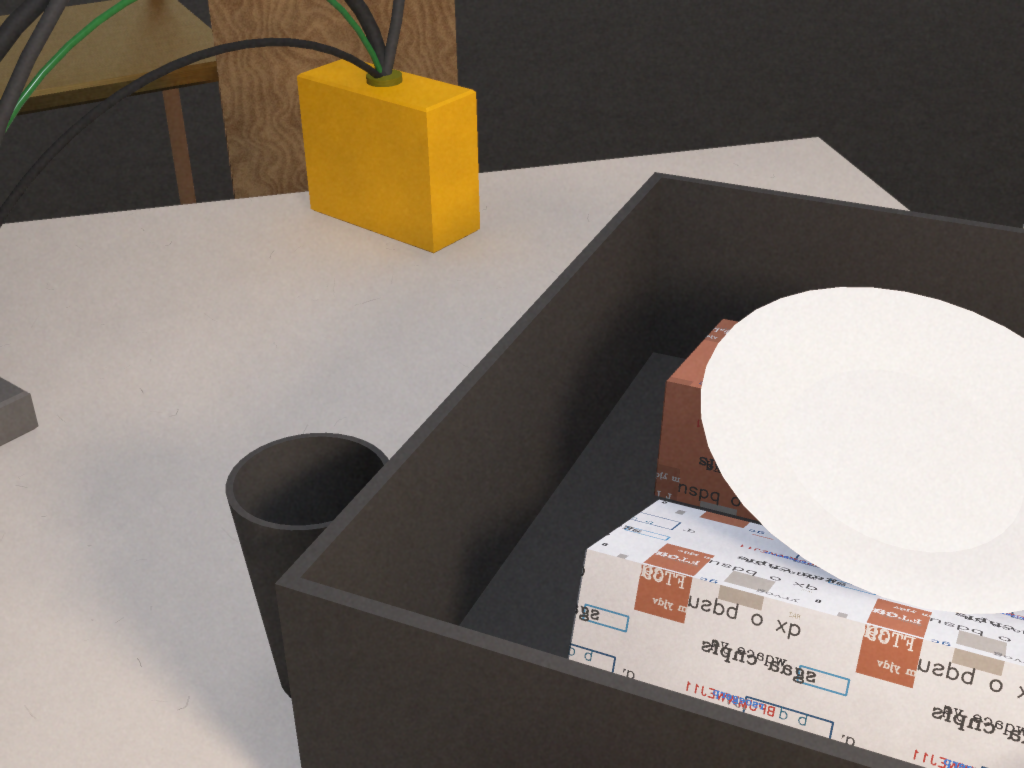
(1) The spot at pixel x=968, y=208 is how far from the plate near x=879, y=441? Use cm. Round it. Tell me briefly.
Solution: Approximately 209cm.
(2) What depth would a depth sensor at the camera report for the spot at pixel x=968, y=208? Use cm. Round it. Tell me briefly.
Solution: 249cm from the camera.
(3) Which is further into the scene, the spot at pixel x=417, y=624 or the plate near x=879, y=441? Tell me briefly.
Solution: It would be the plate near x=879, y=441.
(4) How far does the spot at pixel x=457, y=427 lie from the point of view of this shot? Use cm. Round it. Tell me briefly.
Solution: I'd say 55cm.
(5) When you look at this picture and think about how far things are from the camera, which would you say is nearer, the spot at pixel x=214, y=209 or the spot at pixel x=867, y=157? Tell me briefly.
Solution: The spot at pixel x=214, y=209 is closest.
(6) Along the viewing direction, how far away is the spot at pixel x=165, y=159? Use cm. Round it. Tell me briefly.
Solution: 277cm or so.
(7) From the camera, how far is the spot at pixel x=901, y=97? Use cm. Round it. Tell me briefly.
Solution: It's 303cm away.
